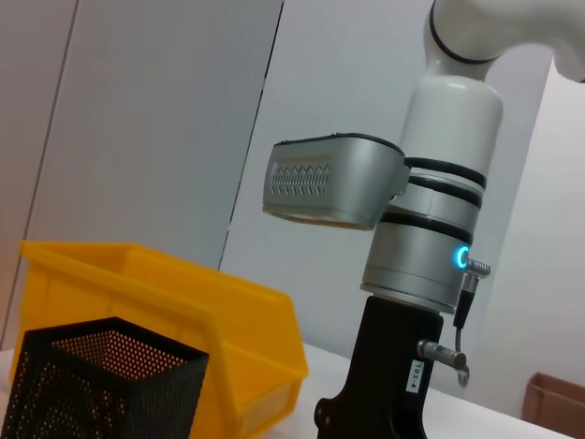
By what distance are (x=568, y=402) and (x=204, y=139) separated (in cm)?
238.0

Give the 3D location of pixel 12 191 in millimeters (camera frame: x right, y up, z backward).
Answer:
(-248, 25, -506)

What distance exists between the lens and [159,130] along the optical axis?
0.685 m

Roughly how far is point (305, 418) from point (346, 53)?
562 millimetres

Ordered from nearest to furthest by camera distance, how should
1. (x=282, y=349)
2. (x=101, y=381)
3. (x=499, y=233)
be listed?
(x=101, y=381), (x=282, y=349), (x=499, y=233)

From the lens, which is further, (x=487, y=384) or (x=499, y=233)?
(x=487, y=384)

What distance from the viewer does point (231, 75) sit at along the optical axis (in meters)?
0.814

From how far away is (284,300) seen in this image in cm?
51.5

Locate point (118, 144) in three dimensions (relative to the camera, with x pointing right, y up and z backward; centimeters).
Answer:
(-19.0, 8.2, -62.1)

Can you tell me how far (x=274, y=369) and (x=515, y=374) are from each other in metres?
2.692

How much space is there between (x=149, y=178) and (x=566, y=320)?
2.673 m

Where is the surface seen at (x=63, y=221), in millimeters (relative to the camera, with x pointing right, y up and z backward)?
(-229, -2, -571)

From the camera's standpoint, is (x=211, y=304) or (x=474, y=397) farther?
(x=474, y=397)

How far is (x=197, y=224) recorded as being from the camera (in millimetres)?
822

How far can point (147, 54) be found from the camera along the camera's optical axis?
63.2cm

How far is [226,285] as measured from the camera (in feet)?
1.746

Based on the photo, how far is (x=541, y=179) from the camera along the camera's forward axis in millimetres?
2846

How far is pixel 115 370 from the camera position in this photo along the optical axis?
0.349m

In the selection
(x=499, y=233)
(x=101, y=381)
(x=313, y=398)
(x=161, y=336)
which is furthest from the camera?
(x=499, y=233)

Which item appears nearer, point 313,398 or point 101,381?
point 101,381

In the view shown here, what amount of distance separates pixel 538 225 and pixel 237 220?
2.331 meters

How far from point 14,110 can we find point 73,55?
83 mm

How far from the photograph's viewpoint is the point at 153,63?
0.646 m
